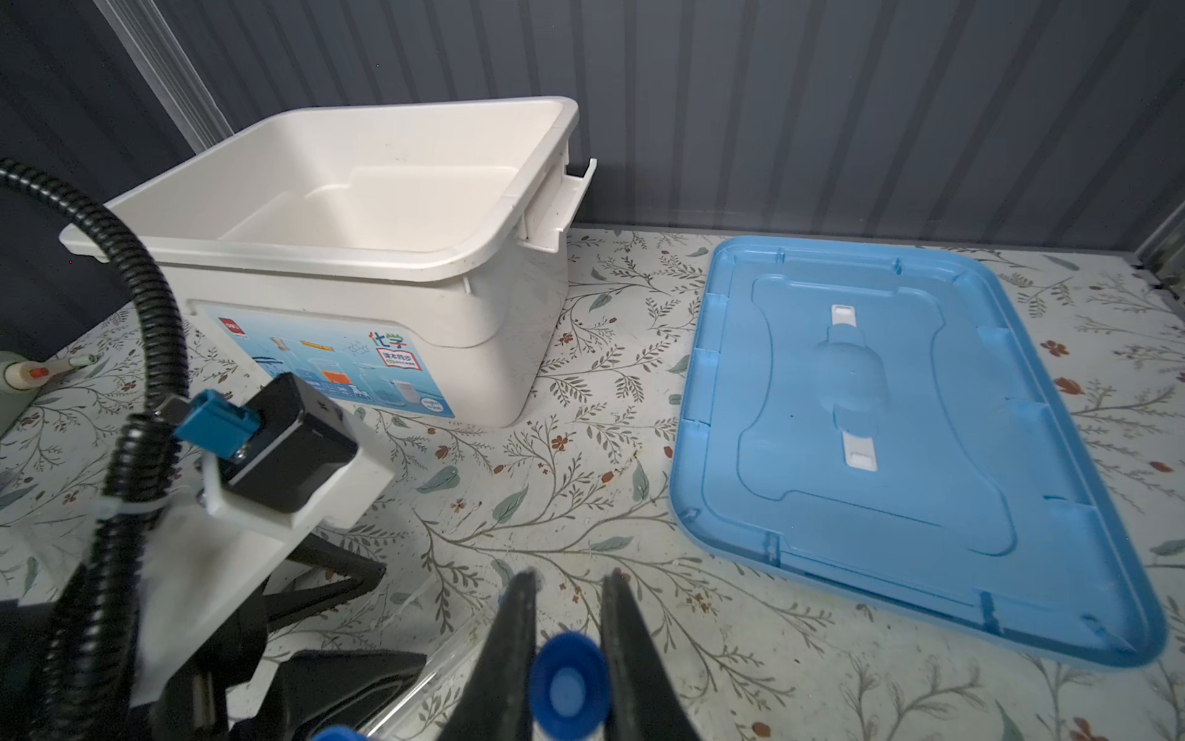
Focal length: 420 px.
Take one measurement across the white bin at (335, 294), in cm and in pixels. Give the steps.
True size ≈ 27.3 cm
Edges: (347, 107), (362, 403)
Apparent size = √((362 - 347)² + (403 - 107)²) = 296 px
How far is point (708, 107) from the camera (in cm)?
45.0
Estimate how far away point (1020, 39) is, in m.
0.35
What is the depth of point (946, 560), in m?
0.24
